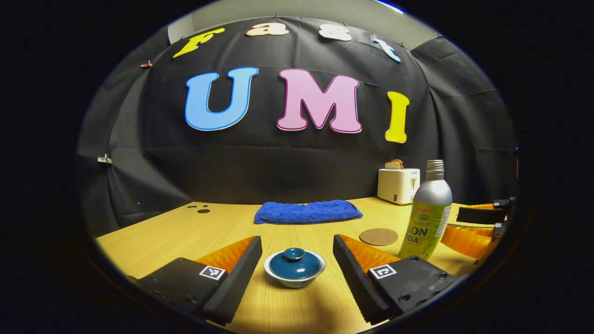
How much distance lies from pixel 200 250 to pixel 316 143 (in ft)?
1.93

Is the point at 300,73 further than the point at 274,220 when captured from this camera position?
Yes

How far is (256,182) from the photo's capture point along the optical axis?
0.63 metres

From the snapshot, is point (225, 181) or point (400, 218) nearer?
point (400, 218)

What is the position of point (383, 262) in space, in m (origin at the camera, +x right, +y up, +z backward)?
(0.062, -0.078, -0.078)

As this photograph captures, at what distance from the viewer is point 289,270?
0.463 ft

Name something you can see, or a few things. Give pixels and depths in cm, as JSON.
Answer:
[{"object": "wooden table", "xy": [185, 232], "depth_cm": 29.3}, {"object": "teacup", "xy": [294, 268], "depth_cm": 14.4}]

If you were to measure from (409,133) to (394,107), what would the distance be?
185mm

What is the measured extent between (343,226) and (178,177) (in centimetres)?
73.5

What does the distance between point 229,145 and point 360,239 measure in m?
0.59

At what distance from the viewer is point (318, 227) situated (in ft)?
1.35

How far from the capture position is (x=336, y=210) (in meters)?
0.50

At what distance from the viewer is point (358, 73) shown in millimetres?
560

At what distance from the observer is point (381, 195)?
2.290 feet

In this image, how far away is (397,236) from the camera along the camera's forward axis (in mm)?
266

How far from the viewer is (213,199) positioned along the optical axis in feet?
2.02

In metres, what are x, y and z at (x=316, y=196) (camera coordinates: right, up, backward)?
(0.072, -0.138, -0.688)

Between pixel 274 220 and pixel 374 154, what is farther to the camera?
pixel 374 154
